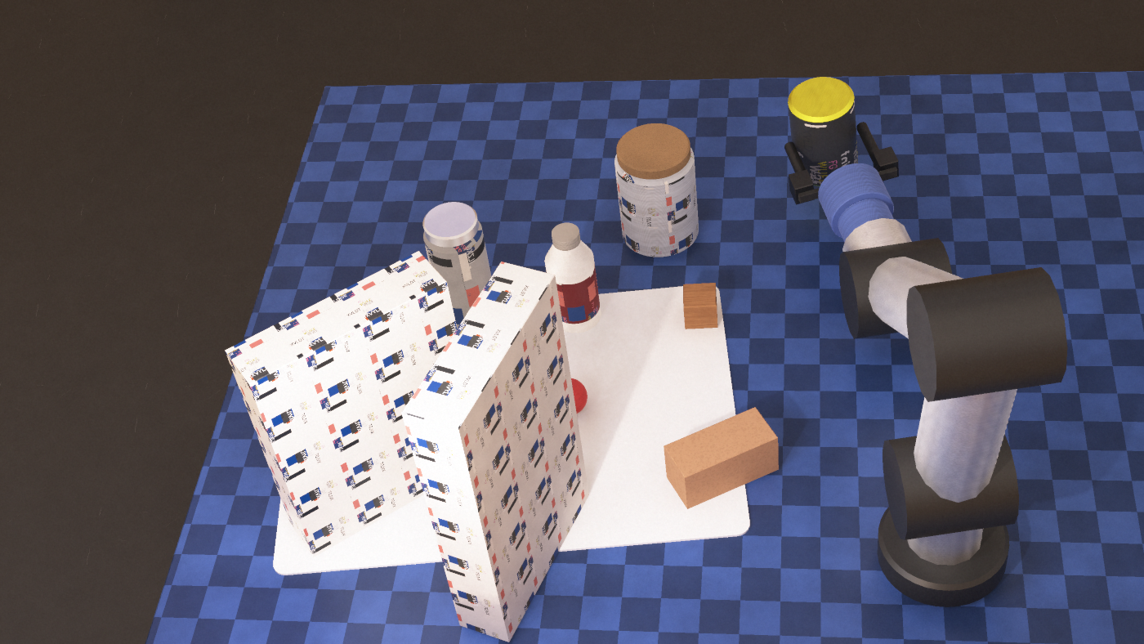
Is it more than 300 cm from the camera to the box at (721, 458)? Answer: no
So how far away from us is the block at (699, 306) in this picture? Answer in a sentence. Answer: From the viewpoint of this photo, the block at (699, 306) is 178 cm away.
In three-dimensional space, how far apart are the block at (699, 306) and the box at (721, 458)? Answer in a sentence. Answer: Between the block at (699, 306) and the box at (721, 458), the distance is 23 cm.
How far is the jar at (657, 190) from where the picture was taken? Answer in a sentence. Answer: In this image, the depth of the jar at (657, 190) is roughly 181 cm.
farther from camera: the surface at (626, 107) or the surface at (839, 515)? Answer in a sentence. Answer: Checking the surface at (626, 107) against the surface at (839, 515), the farther from the camera turns out to be the surface at (626, 107).
Tell me if the surface at (803, 494) is nearer to the camera than 300 cm. Answer: yes
What's the distance from my viewpoint to the surface at (1070, 333)? Answer in a sentence. Answer: The picture puts the surface at (1070, 333) at a depth of 175 cm.
